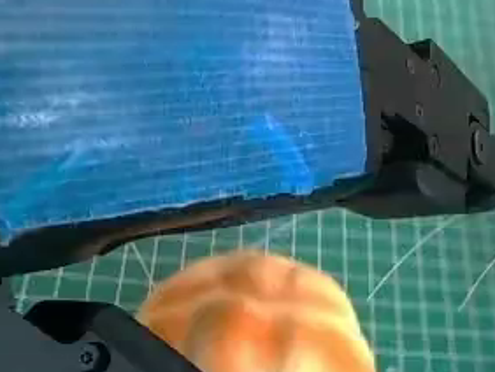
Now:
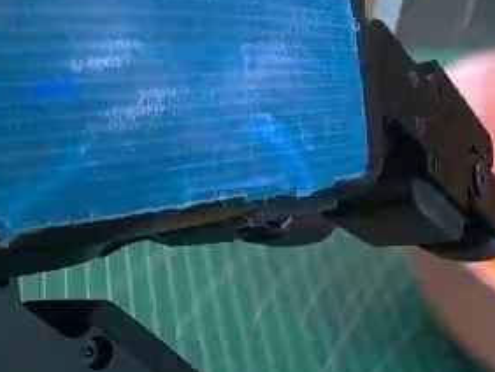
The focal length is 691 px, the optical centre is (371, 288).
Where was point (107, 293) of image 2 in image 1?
[290, 231]
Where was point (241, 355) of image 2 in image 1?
[443, 348]
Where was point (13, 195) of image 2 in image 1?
on the gripper
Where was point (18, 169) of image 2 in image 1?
on the gripper
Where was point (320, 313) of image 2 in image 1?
out of view
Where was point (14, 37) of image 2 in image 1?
on the gripper
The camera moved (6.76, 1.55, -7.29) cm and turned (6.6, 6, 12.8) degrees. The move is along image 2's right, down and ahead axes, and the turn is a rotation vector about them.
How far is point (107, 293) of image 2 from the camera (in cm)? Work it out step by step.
Match in image 1: (290, 231)
Lens distortion: small
With the camera's turn undone = (290, 231) rotated by (-6.6, -6, -12.8) degrees = (214, 338)
Disparity in x = 214 - 107 = 107 px
Pixels from centre = 214 - 371 = -157 px
Depth = (focal length · move right - pixels from centre · move ahead) / disparity = (691 · 6.76 - (-157) · (-7.29)) / 107 = (4671.16 - 1144.53) / 107 = 3526.63 / 107 = 33.0 cm
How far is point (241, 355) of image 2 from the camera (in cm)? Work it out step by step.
Match in image 1: (443, 348)
Lens distortion: small
With the camera's turn undone = (443, 348) rotated by (-6.6, -6, -12.8) degrees = (392, 418)
Disparity in x = 392 - 241 = 151 px
Pixels from centre = 392 - 371 = 21 px
Depth = (focal length · move right - pixels from centre · move ahead) / disparity = (691 · 6.76 - 21 · (-7.29)) / 151 = (4671.16 - (-153.09)) / 151 = 4824.25 / 151 = 31.9 cm
